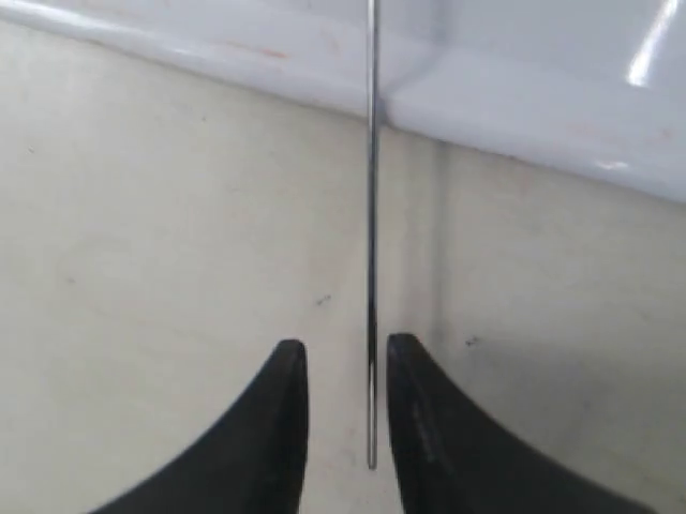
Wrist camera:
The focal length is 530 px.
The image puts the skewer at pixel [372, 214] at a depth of 13.3 cm.
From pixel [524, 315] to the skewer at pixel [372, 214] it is 4.5 cm.
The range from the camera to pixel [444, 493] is 6.3 cm.
